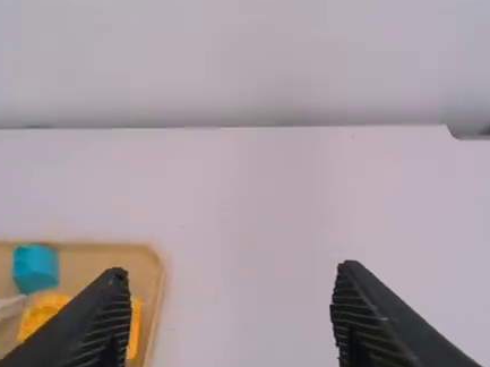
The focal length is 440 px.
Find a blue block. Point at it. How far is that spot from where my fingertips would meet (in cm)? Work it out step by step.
Where the fingertips would meet: at (232, 288), depth ≈ 9.5 cm
Blue block: at (35, 270), depth ≈ 38.8 cm
Forward = object depth - fingertip depth = 38.8 - 9.5 = 29.3 cm
Right of the fingertips ≈ -17.3 cm
Down from the fingertips ≈ 9.1 cm
Distance = √(forward² + right² + down²) = √(29.3² + (-17.3)² + 9.1²) = 35.2 cm
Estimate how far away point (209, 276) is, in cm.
40.4
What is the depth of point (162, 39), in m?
0.531
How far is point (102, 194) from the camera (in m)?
0.494
